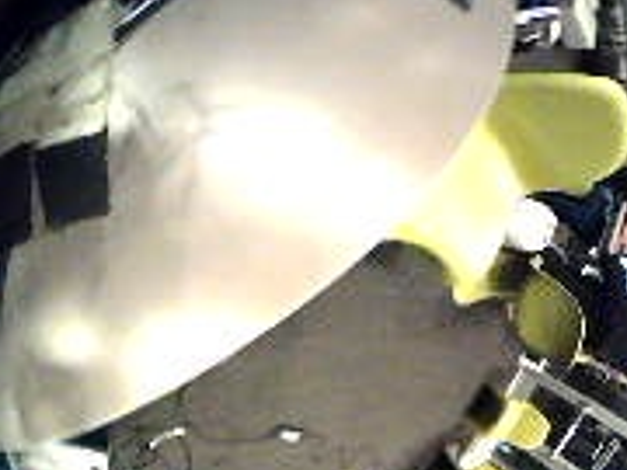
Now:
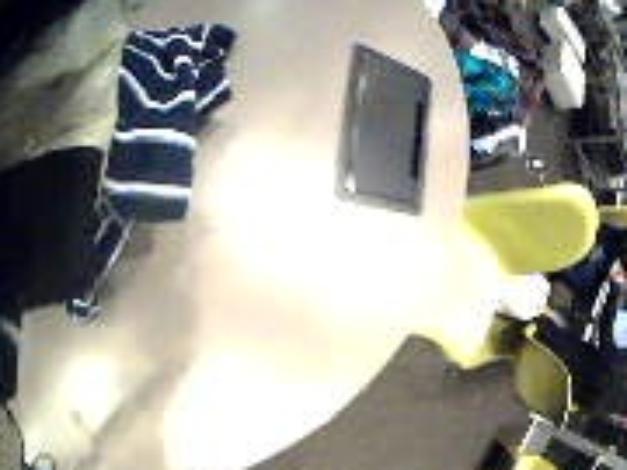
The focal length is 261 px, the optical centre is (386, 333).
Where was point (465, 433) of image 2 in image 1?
[455, 376]
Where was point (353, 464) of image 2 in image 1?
[339, 409]
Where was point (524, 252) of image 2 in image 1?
[545, 162]
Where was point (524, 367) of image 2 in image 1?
[526, 304]
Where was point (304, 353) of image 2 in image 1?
[257, 150]
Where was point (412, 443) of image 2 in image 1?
[402, 386]
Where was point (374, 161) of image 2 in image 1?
out of view
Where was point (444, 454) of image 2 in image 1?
[433, 398]
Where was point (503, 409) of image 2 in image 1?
[492, 353]
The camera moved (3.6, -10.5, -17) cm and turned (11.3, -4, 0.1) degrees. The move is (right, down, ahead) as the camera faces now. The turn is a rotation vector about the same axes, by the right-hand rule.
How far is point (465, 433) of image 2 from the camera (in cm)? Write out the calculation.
Match in image 1: (455, 376)
Lens distortion: too large to triangulate
Depth by eye ≈ 208.9 cm
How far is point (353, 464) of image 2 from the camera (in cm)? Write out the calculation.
Match in image 1: (339, 409)
Lens distortion: too large to triangulate
Depth by eye ≈ 146.4 cm
